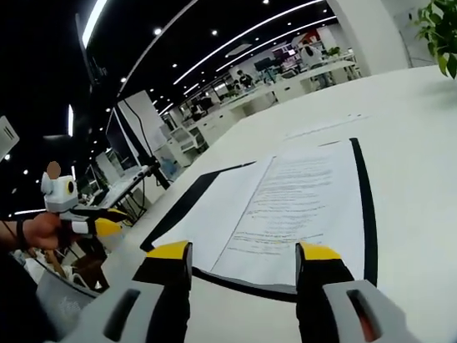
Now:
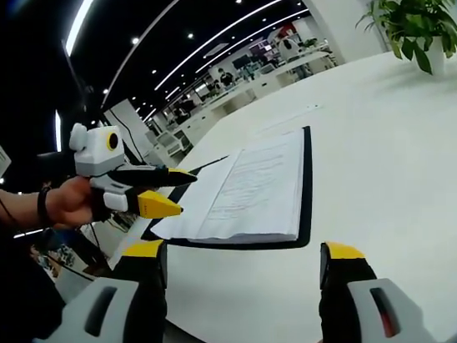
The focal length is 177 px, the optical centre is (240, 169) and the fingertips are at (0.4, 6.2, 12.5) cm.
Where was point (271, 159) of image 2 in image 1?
[316, 173]
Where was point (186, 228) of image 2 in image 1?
[200, 251]
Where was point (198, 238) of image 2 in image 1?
[218, 271]
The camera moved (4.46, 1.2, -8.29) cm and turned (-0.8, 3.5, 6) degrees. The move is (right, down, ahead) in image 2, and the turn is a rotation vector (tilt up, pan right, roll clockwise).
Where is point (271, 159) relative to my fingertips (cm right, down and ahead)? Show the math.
Match in image 1: (316, 173)
Lens distortion: too large to triangulate
Estimated depth ≈ 37.0 cm
Right of the camera ≈ 6.6 cm
Down from the camera ≈ -2.0 cm
From the fingertips = (right, down, depth) − fingertips = (6.6, -2.0, 37.0) − (0.4, 6.2, 12.5) = (6.2, -8.2, 24.5) cm
Would closing now pinch that exact spot? no
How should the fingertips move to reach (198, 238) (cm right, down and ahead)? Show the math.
Match in image 1: (218, 271)
Lens distortion: too large to triangulate
Estimated depth ≈ 29.0 cm
Right of the camera ≈ -7.3 cm
Down from the camera ≈ 12.2 cm
From the fingertips = (right, down, depth) − fingertips = (-7.3, 12.2, 29.0) − (0.4, 6.2, 12.5) = (-7.7, 6.0, 16.5) cm
Would closing now pinch that exact spot? no
